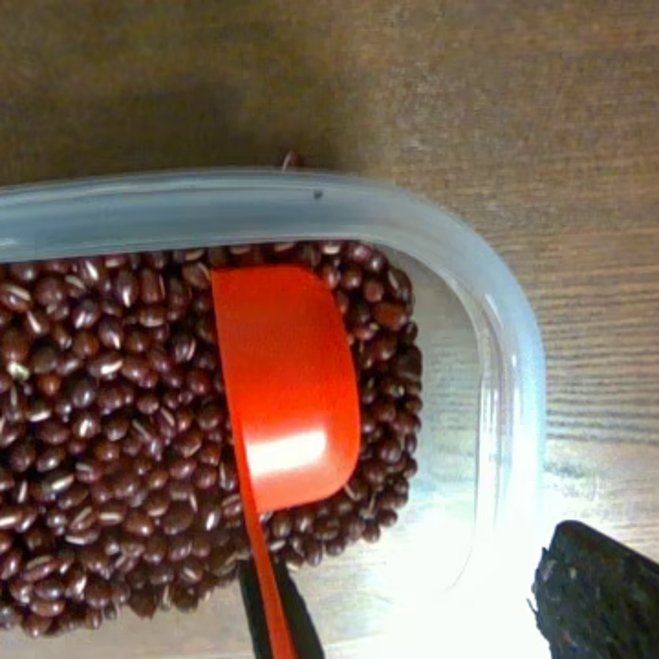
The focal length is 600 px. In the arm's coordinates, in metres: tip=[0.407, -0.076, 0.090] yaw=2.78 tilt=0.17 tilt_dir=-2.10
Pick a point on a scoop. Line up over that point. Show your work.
Scoop: at (291, 387)
Spot straight below the gripper: (259, 450)
Error right in the picture ≈ 0.007 m
Error up in the picture ≈ 0.013 m
Picture right, in the arm's axes = (cos(yaw), sin(yaw)) = (cos(2.78), sin(2.78)) = (-0.935, 0.354)
Picture up, in the arm's axes = (-sin(yaw), cos(yaw)) = (-0.354, -0.935)
Move = error right × picture right + error up × picture up = 0.007 × (-0.935, 0.354) + 0.013 × (-0.354, -0.935) = (-0.011, -0.010) m
New position = tip + move = (0.407, -0.076) + (-0.011, -0.010) = (0.396, -0.086) m
Length of the move = √((-0.011)² + (-0.010)²) = 0.015 m
Lined up to begin with (within 0.02 m)? 0.015 < 0.02, so yes
